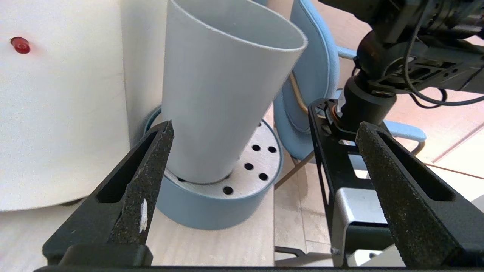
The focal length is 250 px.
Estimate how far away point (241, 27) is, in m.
0.151
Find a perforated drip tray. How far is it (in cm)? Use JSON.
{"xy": [212, 211], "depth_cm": 18.6}
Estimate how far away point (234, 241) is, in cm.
20.6
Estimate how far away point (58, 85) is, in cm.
12.0
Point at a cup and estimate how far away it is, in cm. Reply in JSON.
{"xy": [223, 95], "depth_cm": 12.2}
